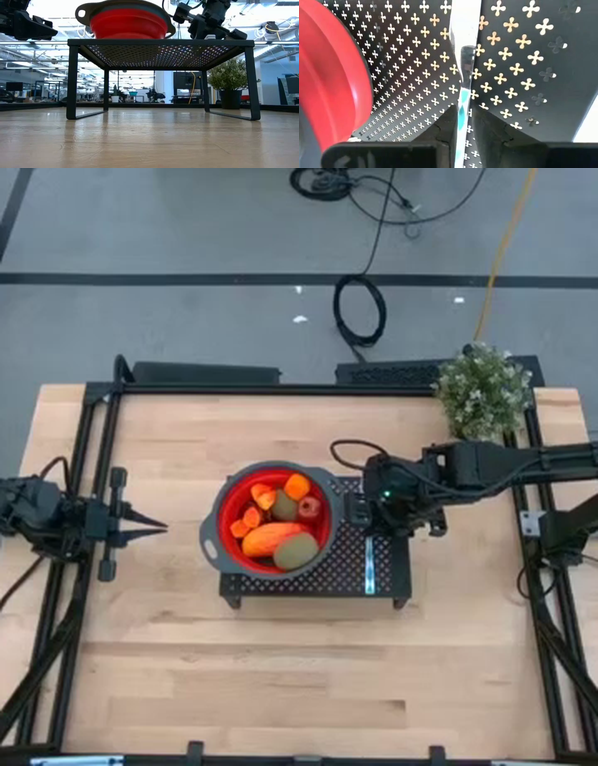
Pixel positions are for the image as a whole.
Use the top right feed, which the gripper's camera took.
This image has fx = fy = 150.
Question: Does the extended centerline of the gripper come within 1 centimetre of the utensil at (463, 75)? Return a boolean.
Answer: false

